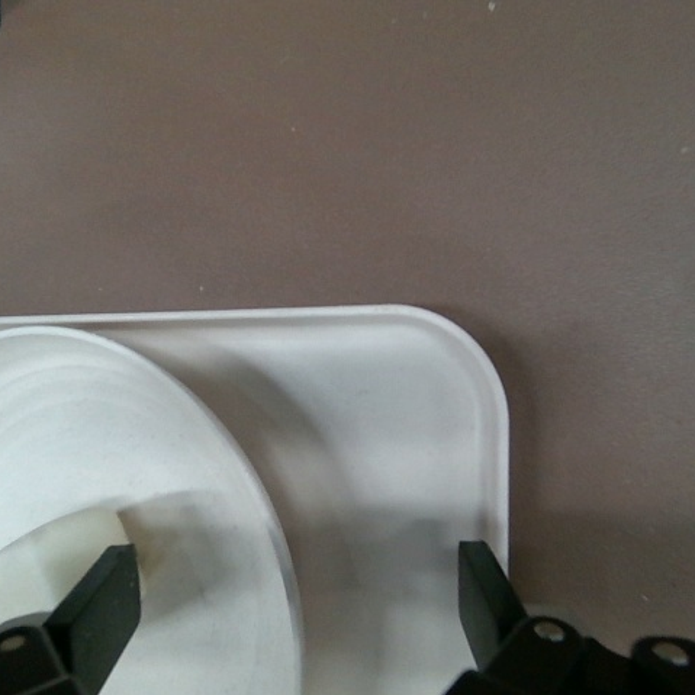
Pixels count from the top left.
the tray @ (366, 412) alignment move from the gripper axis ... 2 cm right; 4 cm up.
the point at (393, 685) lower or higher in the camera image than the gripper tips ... Lower.
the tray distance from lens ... 18 cm.
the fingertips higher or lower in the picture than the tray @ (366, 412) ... Lower.
